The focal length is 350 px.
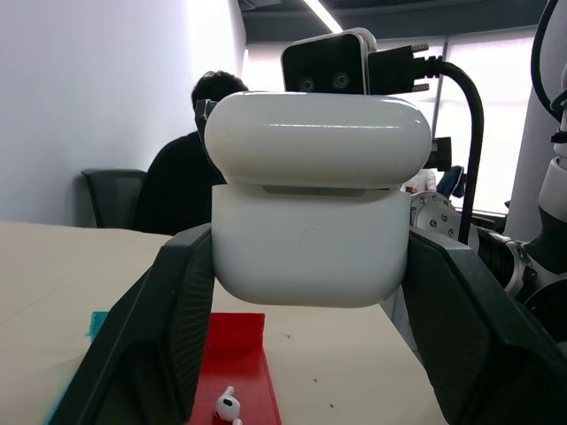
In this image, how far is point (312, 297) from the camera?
0.288ft

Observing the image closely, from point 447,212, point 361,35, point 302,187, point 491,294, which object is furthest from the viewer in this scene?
point 447,212

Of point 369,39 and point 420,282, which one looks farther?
point 369,39

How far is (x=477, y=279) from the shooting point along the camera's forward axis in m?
0.066

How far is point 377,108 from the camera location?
77mm

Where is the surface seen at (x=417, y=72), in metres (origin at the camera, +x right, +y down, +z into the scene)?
(0.068, -0.072, 0.172)

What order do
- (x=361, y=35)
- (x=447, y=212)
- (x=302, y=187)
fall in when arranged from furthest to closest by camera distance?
1. (x=447, y=212)
2. (x=361, y=35)
3. (x=302, y=187)

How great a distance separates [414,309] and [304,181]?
0.136ft

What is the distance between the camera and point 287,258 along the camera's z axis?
3.39 inches

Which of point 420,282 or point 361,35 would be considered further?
point 361,35

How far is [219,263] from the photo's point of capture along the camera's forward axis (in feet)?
0.292

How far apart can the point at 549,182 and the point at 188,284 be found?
32.1cm

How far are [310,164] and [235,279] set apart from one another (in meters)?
0.035

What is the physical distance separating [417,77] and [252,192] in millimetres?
131

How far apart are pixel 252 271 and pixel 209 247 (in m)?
0.013

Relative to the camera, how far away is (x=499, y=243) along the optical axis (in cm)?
29.4

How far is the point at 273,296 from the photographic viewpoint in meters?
0.089

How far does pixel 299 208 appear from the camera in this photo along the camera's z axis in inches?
3.39

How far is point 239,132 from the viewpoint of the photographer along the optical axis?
77 mm

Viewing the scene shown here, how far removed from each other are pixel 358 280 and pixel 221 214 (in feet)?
0.124

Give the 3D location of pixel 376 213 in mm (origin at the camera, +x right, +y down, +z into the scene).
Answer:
(23, 0, 84)

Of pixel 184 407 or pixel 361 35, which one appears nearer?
pixel 184 407

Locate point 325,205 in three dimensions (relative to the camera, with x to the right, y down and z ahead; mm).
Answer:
(10, -2, 85)
